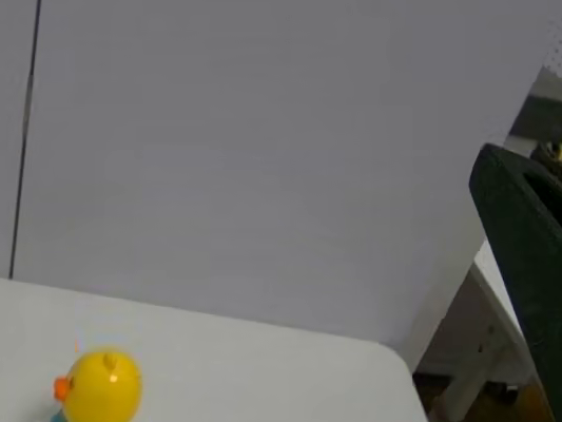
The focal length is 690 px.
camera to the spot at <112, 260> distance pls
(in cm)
Around 64.7 cm.
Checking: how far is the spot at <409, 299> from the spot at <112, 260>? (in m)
I'd say 0.295 m.
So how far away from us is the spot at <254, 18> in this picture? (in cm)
Approximately 53.5 cm.
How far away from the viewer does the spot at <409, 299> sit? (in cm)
71.1 cm, roughly.
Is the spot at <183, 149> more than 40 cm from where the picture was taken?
Yes.
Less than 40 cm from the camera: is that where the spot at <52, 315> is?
No.
